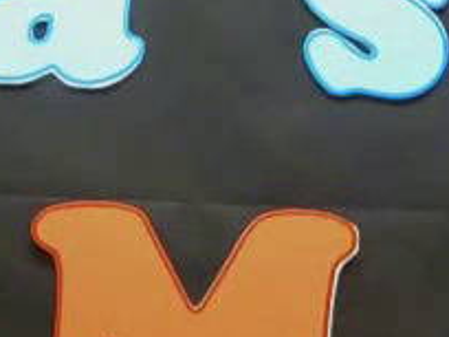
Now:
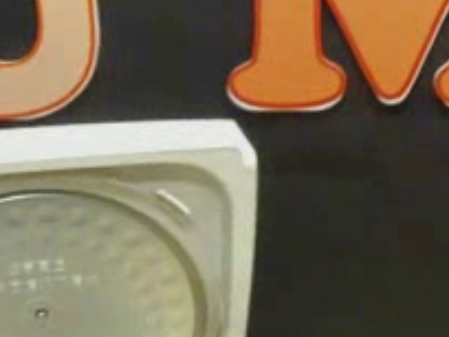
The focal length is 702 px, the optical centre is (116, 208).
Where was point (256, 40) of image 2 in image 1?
out of view
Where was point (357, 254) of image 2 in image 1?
out of view
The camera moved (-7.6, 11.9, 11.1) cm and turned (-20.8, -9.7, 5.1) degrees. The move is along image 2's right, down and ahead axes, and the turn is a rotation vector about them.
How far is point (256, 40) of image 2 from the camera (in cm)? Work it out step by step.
Same point in image 1: out of view, so can't triangulate
Estimated depth ≈ 67.6 cm
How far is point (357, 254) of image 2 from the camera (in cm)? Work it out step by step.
Same point in image 1: out of view, so can't triangulate
Estimated depth ≈ 70.4 cm
